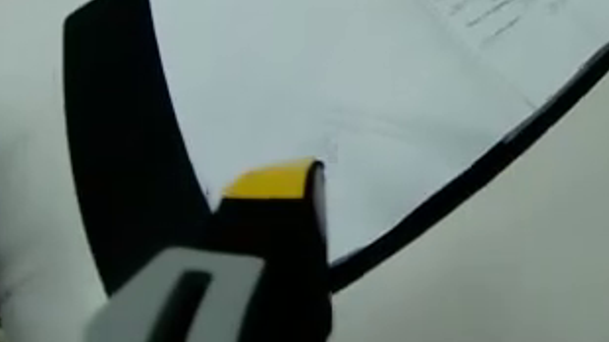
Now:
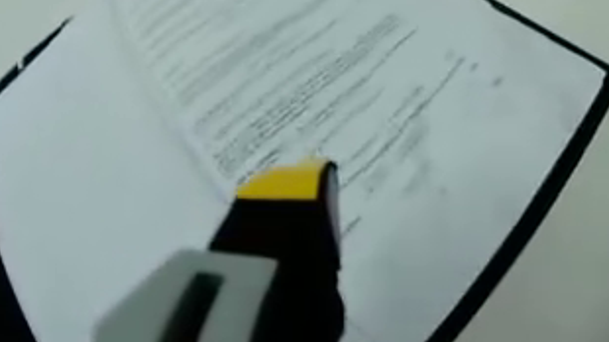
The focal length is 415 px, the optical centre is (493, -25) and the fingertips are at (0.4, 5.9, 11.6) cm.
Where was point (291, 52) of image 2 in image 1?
out of view
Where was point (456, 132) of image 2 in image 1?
out of view
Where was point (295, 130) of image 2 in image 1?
out of view
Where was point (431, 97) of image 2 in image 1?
out of view
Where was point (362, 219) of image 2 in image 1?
[520, 18]
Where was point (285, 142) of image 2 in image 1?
out of view
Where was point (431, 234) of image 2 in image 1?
[566, 31]
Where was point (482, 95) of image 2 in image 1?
out of view
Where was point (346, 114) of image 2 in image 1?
out of view
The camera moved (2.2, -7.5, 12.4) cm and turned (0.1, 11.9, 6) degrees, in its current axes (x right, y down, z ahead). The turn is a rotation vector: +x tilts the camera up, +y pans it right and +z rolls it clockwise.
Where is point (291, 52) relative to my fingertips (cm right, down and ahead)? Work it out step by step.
Match in image 1: out of view, so can't triangulate
Depth by eye ≈ 20.7 cm
Right of the camera ≈ -11.2 cm
Down from the camera ≈ 4.3 cm
Offset = (right, down, depth) - fingertips = (-11.2, 4.3, 20.7) - (0.4, 5.9, 11.6) = (-11.6, -1.6, 9.1) cm
If I closed now, would that point be between the fingertips? no
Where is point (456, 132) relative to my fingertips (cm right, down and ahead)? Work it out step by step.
Match in image 1: out of view, so can't triangulate
Depth by eye ≈ 19.0 cm
Right of the camera ≈ -1.8 cm
Down from the camera ≈ 7.6 cm
Offset = (right, down, depth) - fingertips = (-1.8, 7.6, 19.0) - (0.4, 5.9, 11.6) = (-2.2, 1.7, 7.4) cm
If I closed now, would that point be between the fingertips? no
